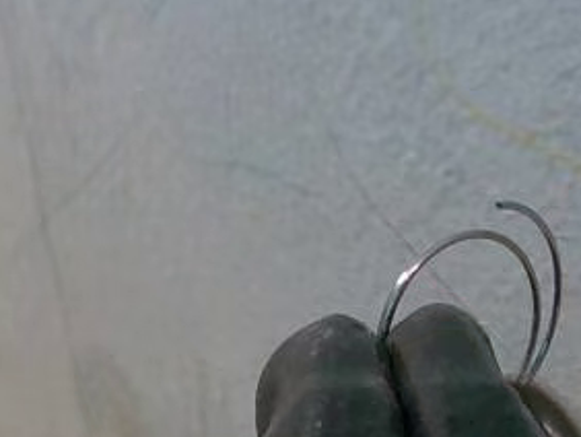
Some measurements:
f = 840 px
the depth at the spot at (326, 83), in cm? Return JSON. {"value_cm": 18.9}
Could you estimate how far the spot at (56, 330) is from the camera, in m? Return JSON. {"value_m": 0.332}
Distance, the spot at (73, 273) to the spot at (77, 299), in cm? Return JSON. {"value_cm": 1.0}
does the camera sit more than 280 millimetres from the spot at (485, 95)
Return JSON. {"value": false}
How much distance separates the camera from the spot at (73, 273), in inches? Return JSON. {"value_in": 12.1}
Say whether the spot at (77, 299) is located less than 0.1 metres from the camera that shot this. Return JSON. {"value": false}
